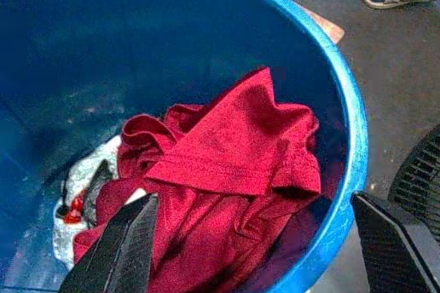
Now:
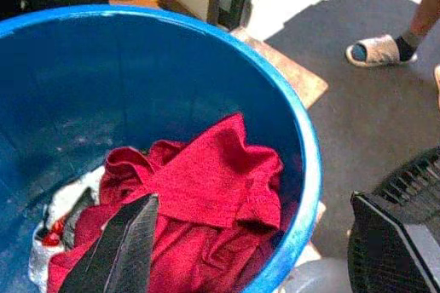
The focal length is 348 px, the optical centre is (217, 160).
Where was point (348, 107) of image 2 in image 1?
[367, 55]
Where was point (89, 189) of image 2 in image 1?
[105, 162]
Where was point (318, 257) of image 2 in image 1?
hidden
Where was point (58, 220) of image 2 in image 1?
[77, 196]
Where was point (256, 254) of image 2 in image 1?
[292, 221]
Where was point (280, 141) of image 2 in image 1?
[315, 96]
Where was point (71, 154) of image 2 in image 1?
[82, 126]
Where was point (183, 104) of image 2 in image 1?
[198, 62]
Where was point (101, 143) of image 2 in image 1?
[112, 112]
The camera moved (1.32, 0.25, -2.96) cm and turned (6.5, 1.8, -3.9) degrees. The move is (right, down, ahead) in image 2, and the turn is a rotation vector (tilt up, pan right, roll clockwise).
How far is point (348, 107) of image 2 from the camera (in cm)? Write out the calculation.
In image 1: (367, 55)
Lens distortion: small
Corrected for the turn = (367, 55) rotated by (-6.5, -1.8, 3.9) degrees = (356, 107)
Shift in x = 356 - 348 = 8 px, too small to triangulate
Depth ≈ 107.3 cm
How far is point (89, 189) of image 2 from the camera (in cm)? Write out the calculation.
In image 1: (105, 162)
Lens distortion: small
Corrected for the turn = (105, 162) rotated by (-6.5, -1.8, 3.9) degrees = (91, 194)
Shift in y = 194 - 189 = 5 px, too small to triangulate
Depth ≈ 45.4 cm
